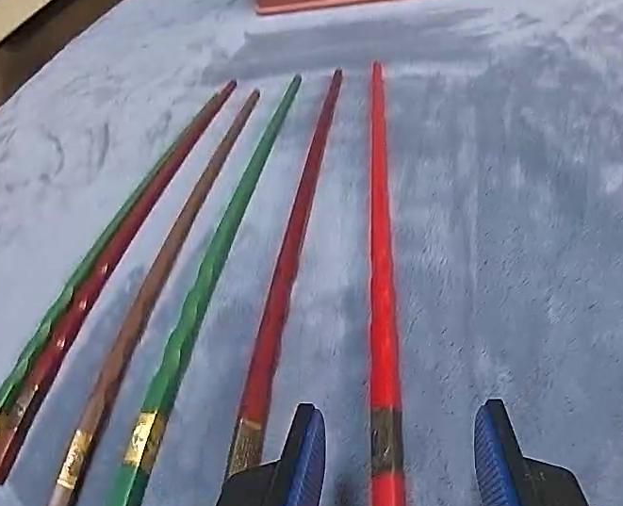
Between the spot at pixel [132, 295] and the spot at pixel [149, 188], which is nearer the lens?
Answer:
The spot at pixel [132, 295].
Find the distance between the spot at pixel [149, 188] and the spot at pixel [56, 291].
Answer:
65 mm.
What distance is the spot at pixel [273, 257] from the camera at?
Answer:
213 mm.
